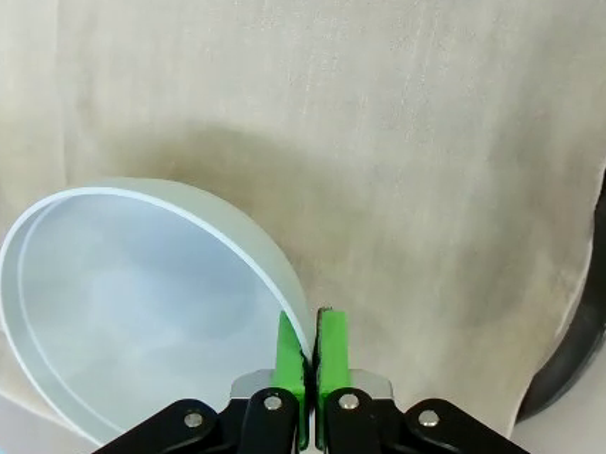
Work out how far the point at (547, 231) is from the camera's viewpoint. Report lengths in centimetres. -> Roughly 15.5 centimetres
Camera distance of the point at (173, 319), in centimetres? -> Roughly 18.1 centimetres
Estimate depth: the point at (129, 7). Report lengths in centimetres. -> Roughly 16.3 centimetres
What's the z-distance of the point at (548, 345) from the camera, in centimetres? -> Roughly 15.9 centimetres
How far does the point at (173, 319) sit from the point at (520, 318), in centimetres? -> Roughly 12.4 centimetres
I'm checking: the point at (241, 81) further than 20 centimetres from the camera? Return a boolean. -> False
